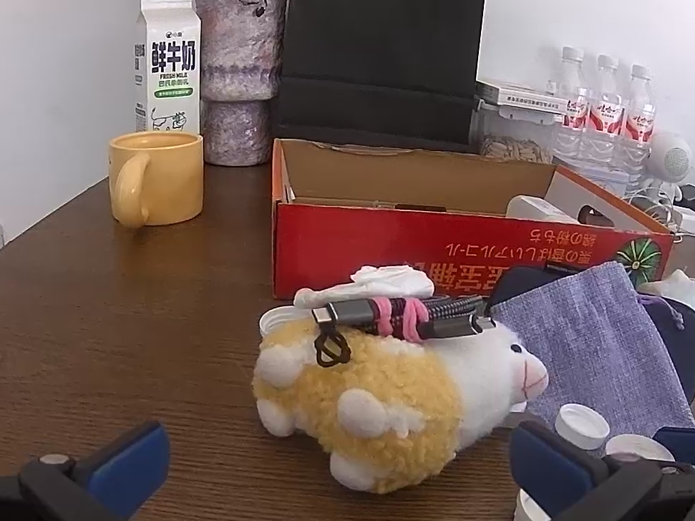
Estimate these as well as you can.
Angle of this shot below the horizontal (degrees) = 23
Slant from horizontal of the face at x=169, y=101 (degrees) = 89
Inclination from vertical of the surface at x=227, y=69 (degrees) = 0
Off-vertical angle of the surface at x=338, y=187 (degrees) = 3
